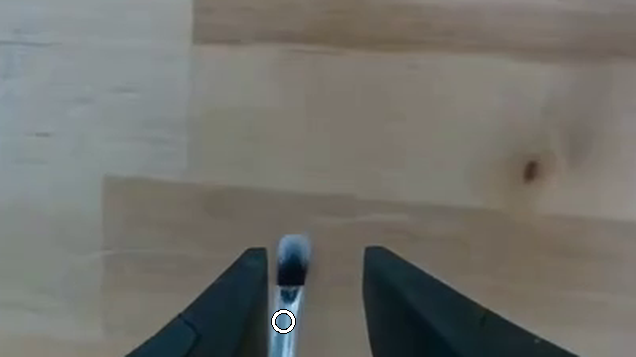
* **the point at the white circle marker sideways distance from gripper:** 0.9 centimeters to the left
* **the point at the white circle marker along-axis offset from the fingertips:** 1.1 centimeters
